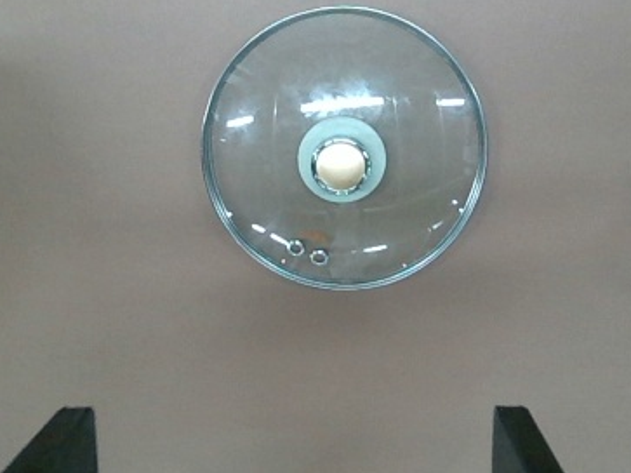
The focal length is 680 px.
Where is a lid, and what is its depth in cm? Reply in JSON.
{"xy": [346, 143], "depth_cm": 52.3}
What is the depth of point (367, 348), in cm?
59.2
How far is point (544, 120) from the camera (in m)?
0.554
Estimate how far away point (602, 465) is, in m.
0.601
